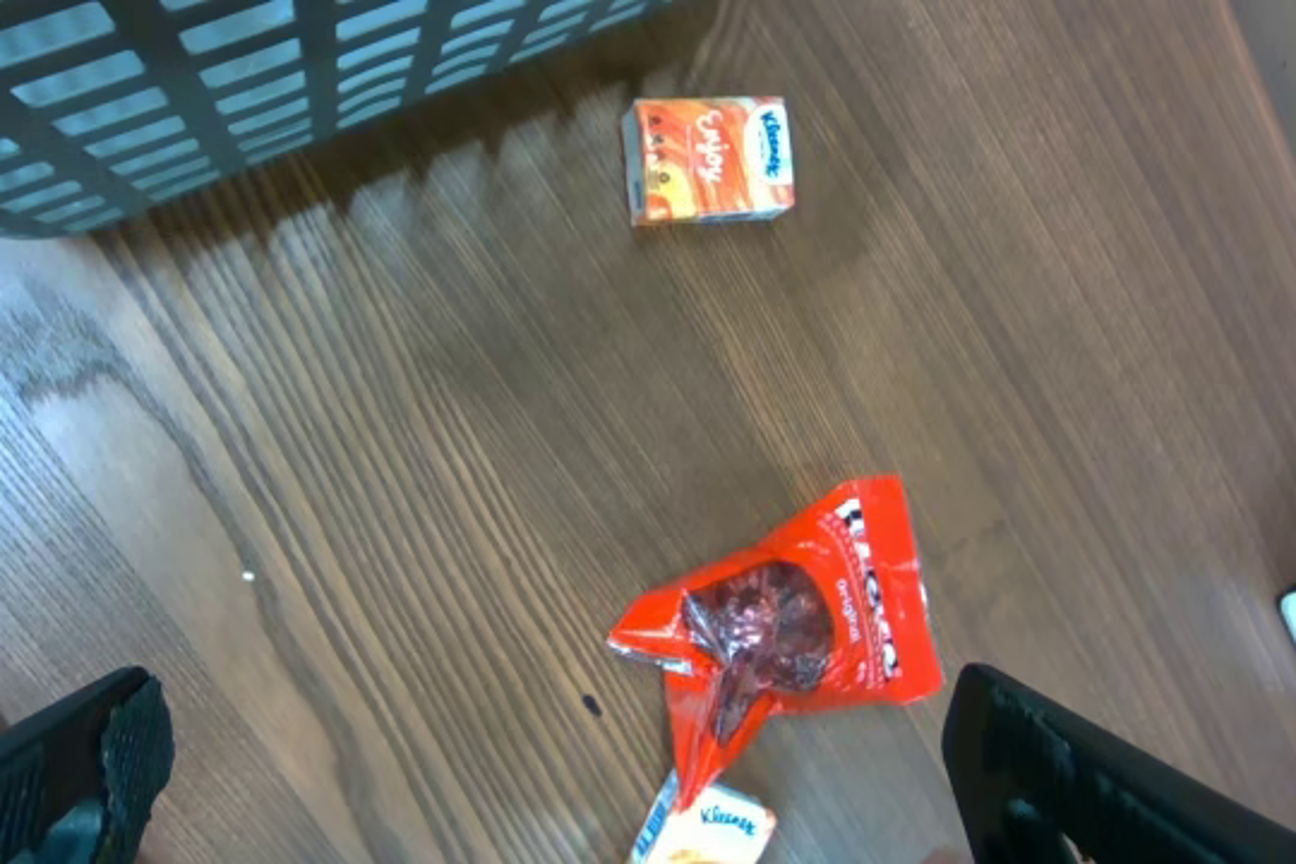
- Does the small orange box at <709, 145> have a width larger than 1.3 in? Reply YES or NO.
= YES
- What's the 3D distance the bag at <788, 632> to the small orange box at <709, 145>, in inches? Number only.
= 8.6
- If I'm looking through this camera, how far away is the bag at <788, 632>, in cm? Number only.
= 34.0
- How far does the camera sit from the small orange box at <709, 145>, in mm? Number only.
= 346
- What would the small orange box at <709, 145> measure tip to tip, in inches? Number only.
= 3.0
